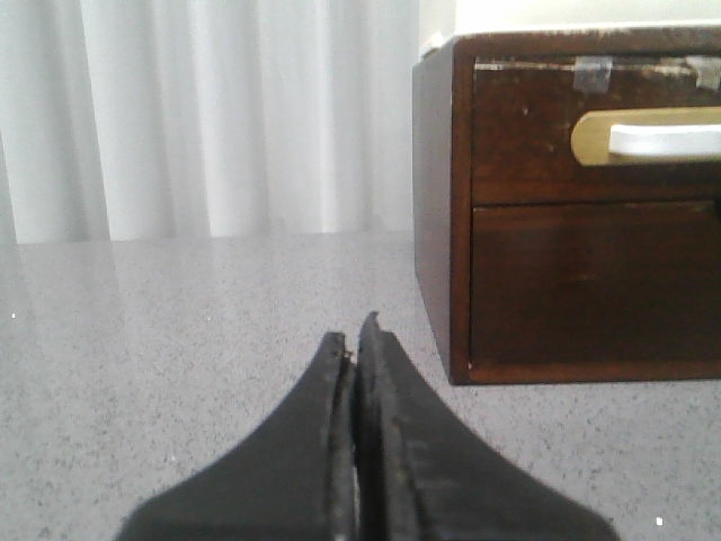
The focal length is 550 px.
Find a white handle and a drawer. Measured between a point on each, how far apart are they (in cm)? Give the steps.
White handle: at (696, 140), depth ~ 28.1 cm
Drawer: at (589, 292), depth ~ 33.5 cm
Offset in the image plane ~ 8.7 cm
Depth offset = 33.5 - 28.1 = 5.4 cm
Straight-line distance = sqrt(offset in the image plane**2 + depth offset**2) = sqrt(8.7**2 + 5.4**2) = 10.2 cm
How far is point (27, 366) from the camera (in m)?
0.407
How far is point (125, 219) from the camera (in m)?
0.772
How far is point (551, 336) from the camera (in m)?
0.342
